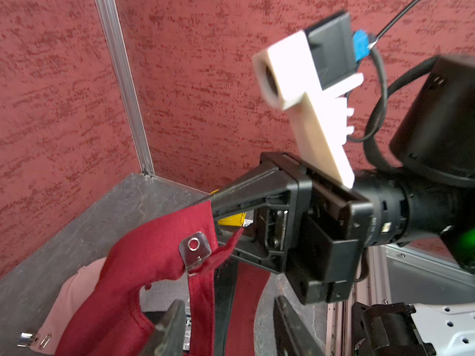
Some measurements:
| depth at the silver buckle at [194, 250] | 123 millimeters |
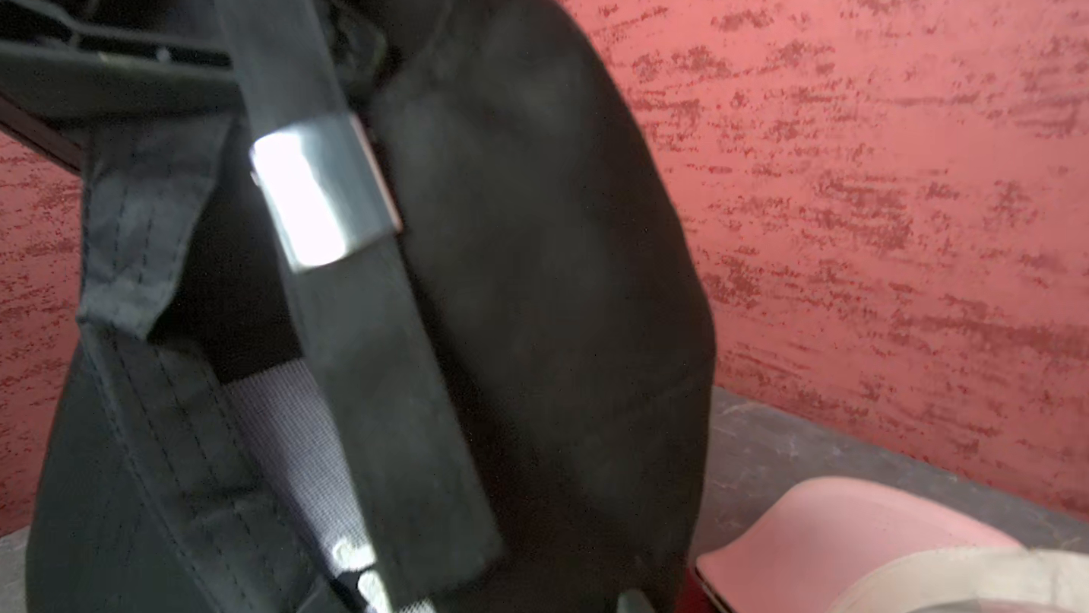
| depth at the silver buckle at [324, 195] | 81 millimeters |
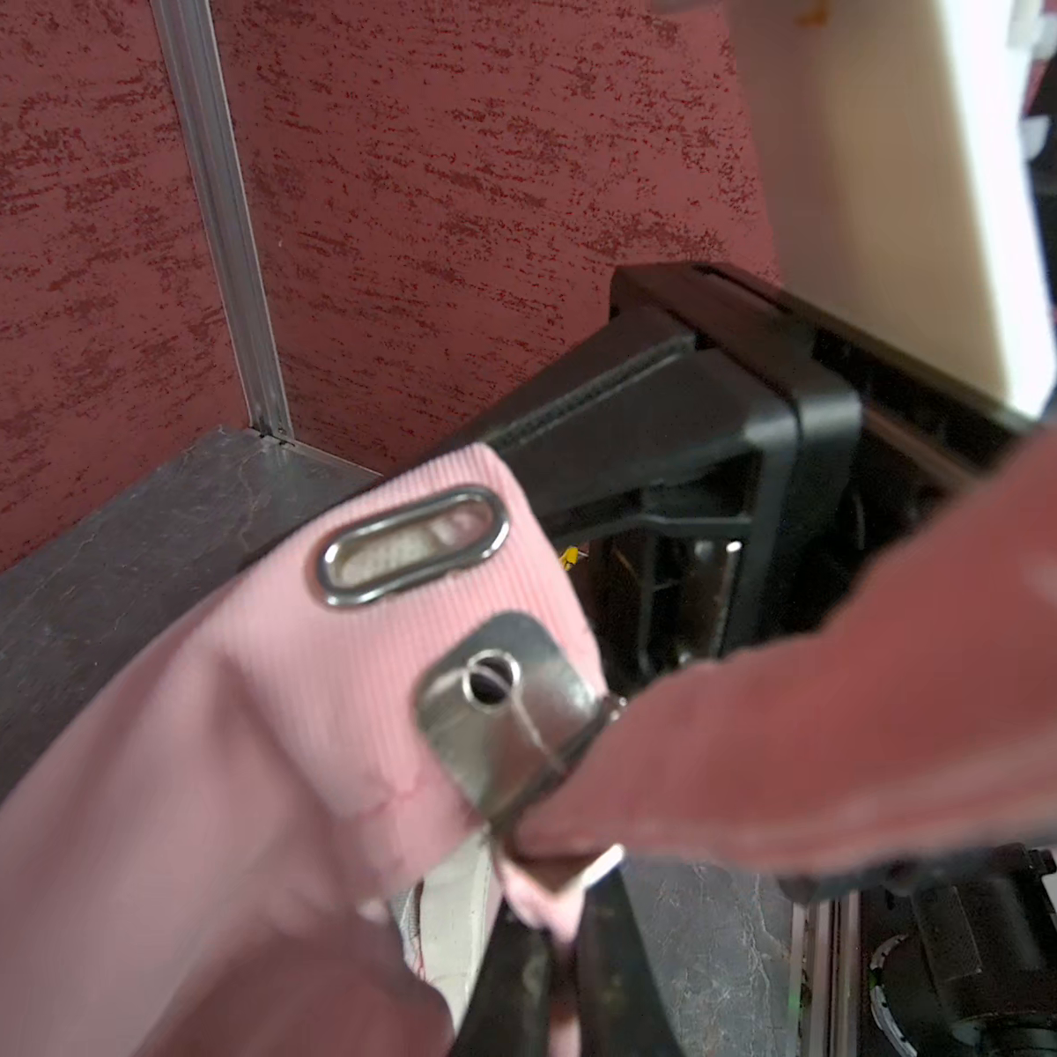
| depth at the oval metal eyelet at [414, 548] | 85 millimeters |
